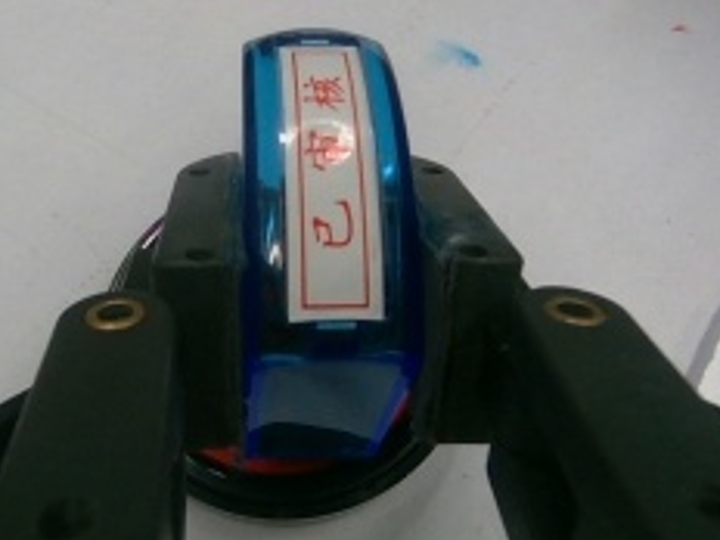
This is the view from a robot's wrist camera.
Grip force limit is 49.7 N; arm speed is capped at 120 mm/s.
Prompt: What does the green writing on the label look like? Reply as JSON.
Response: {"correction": "The writing is red, not green", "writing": "red Chinese characters inside a red rectangular border"}

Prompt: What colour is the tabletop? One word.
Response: White

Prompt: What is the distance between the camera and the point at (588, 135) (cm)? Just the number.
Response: 16.9

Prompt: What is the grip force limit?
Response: 49.7 N

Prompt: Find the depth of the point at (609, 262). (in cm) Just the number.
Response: 15.3

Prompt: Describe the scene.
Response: A dark gripper holds a shiny, translucent blue object with a white label carrying red Chinese characters. Beneath it is a round black item with some red showing, all on a pale surface. There is a small blue smudge on the surface near the top.

